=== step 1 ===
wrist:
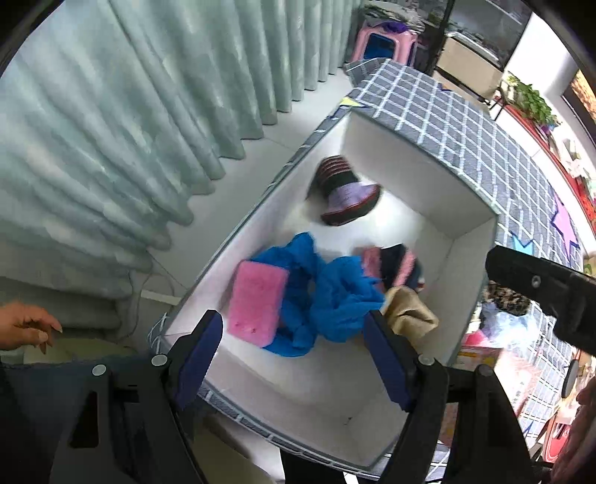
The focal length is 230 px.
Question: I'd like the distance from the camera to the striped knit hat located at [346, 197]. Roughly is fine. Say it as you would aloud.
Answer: twenty-three centimetres

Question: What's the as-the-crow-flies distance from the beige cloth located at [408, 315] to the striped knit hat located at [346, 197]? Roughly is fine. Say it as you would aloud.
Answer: thirteen centimetres

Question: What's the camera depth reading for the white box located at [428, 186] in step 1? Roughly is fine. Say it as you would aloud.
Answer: twenty-two centimetres

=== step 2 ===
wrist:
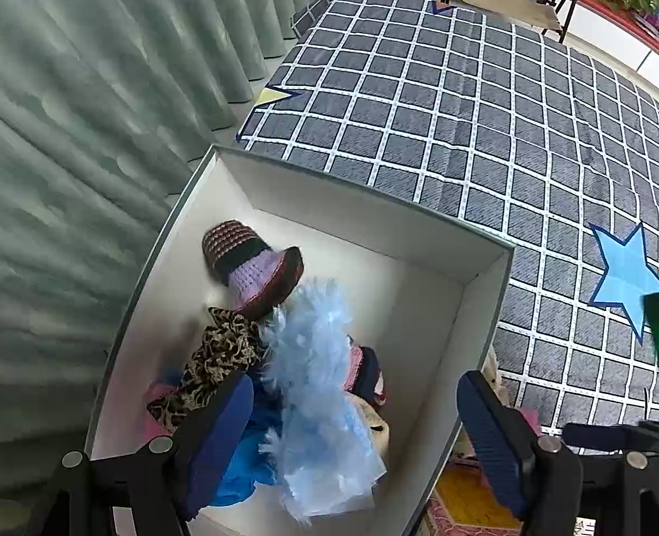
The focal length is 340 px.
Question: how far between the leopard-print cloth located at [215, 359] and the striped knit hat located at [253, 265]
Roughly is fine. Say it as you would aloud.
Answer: seven centimetres

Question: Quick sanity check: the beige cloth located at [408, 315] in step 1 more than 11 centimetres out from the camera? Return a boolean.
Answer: true

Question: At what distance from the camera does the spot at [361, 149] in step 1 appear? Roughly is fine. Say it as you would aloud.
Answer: twenty-five centimetres

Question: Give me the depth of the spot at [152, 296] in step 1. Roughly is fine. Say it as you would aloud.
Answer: seventy-eight centimetres

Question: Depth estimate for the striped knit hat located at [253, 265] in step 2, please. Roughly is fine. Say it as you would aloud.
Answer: twenty-three centimetres

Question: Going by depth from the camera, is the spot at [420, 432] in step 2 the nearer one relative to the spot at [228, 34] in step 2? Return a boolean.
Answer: true

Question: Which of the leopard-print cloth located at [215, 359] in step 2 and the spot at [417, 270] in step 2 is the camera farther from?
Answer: the spot at [417, 270] in step 2

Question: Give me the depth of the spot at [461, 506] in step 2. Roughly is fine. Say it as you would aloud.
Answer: thirteen centimetres

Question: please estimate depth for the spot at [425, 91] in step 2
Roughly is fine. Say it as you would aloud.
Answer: thirty-two centimetres

